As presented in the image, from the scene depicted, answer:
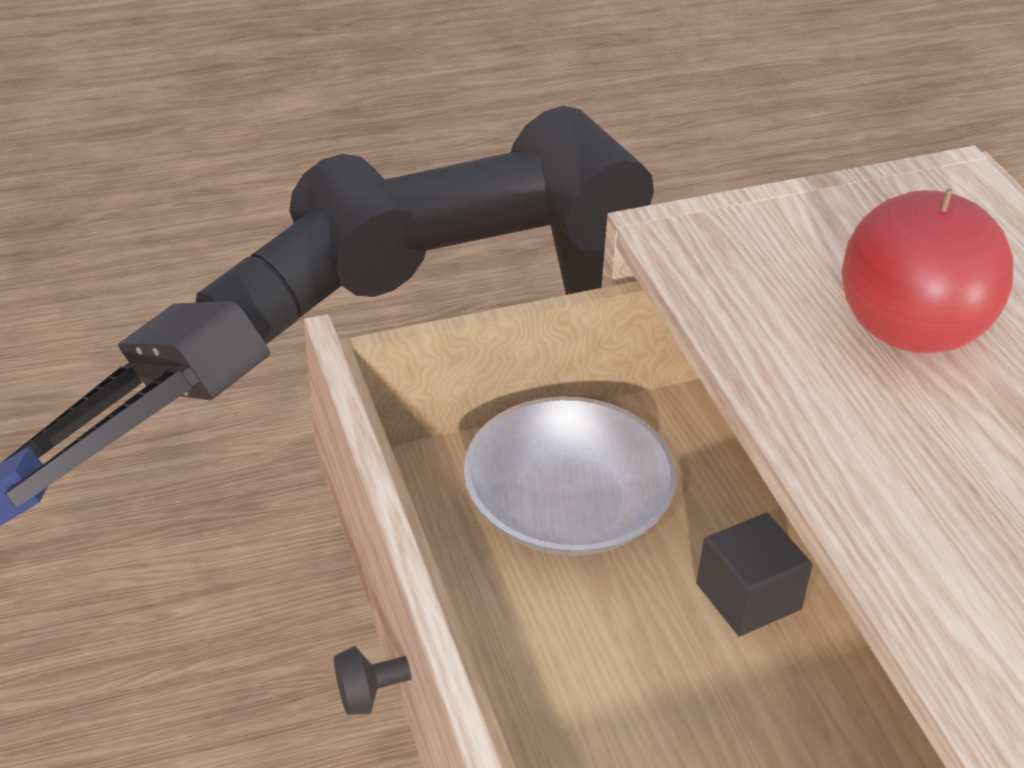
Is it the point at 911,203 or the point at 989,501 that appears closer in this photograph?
the point at 989,501

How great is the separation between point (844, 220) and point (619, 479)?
6.71 inches

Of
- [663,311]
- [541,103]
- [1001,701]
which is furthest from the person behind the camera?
[541,103]

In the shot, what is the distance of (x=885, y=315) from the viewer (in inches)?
24.73

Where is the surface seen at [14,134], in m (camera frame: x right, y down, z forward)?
(-0.577, -0.289, 1.709)

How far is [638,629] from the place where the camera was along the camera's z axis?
667 mm

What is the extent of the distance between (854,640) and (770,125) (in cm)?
118.6

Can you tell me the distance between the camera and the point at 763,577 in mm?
645

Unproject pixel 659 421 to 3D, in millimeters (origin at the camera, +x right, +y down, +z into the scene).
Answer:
(77, 20, 767)

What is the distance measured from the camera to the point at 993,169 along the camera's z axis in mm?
768

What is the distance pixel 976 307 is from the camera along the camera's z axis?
0.618 m

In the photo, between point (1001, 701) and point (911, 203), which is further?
point (911, 203)

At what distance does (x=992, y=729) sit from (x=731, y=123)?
132.6cm

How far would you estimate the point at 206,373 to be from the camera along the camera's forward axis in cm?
83.4

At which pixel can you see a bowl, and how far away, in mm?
(570, 475), 731 mm

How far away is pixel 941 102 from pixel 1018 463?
1298 millimetres

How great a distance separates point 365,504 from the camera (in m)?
0.618

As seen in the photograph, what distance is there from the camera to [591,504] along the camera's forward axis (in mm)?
717
